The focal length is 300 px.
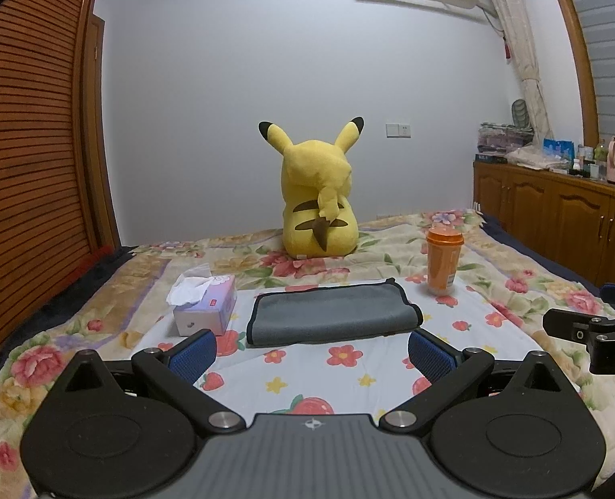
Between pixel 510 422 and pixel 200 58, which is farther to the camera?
pixel 200 58

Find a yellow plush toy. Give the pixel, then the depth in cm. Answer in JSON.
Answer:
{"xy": [318, 194], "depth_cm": 87.5}

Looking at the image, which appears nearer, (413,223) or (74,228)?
(74,228)

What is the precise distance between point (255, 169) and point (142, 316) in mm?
1389

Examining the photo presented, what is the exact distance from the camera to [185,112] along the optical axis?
5.482 ft

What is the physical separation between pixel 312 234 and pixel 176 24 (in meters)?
1.84

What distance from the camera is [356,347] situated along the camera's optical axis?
459 millimetres

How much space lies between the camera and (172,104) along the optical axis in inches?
64.67

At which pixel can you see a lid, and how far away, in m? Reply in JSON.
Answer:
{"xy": [445, 237], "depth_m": 0.554}

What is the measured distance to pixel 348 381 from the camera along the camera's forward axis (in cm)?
38.5

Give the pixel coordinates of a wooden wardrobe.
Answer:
(35, 166)

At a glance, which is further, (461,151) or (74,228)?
(461,151)

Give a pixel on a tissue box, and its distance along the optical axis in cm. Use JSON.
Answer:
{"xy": [206, 306], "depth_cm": 50.5}

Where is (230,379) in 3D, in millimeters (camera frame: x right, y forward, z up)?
(-114, 400, -189)

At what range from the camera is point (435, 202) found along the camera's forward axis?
198.5 centimetres

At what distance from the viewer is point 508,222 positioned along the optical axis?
159.3 centimetres

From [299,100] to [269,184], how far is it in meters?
0.58

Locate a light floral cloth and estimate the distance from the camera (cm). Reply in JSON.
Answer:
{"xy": [312, 370], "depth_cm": 41.5}

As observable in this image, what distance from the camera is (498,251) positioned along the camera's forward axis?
2.793 ft

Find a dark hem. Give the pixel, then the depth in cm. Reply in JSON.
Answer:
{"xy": [331, 340], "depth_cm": 48.2}

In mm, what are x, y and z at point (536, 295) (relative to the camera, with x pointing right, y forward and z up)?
(554, 563, -106)

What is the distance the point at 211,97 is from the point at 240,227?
2.906 feet

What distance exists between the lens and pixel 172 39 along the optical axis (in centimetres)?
148.6
